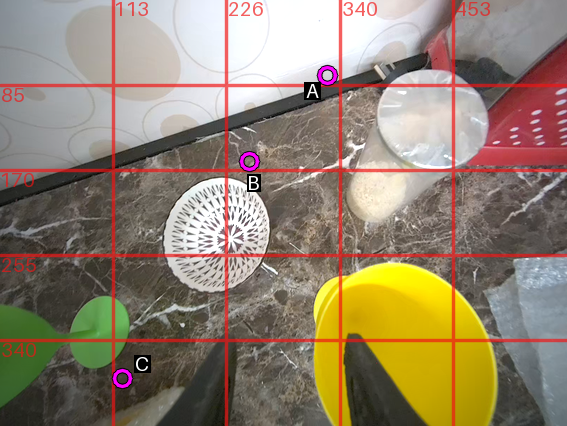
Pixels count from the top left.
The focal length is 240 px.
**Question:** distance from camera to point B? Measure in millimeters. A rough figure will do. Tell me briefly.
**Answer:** Roughly 327 mm from the viewpoint.

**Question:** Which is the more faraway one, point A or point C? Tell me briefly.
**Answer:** Point A, I'd say.

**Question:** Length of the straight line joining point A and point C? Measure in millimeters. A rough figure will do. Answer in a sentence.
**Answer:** I get 456 mm.

